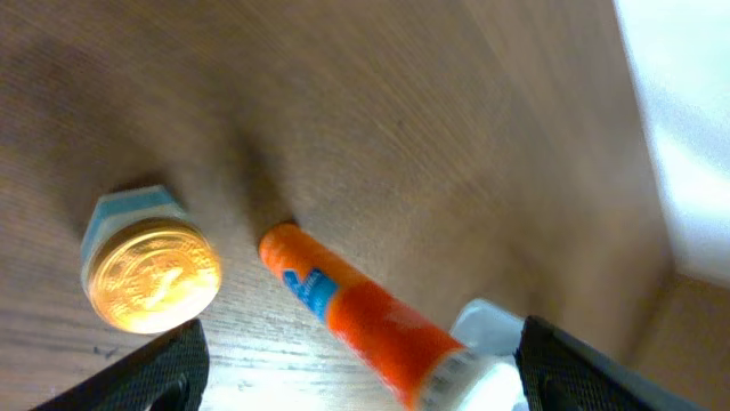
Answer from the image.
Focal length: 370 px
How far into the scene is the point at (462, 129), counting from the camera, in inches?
Around 10.9 inches
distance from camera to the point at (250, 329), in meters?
Around 0.214 meters
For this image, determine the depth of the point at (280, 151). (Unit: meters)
Around 0.196 meters
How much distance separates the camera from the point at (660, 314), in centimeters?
Around 84.8 centimeters
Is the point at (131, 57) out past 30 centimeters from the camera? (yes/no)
No
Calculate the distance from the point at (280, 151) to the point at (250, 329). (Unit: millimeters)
Around 104 millimeters
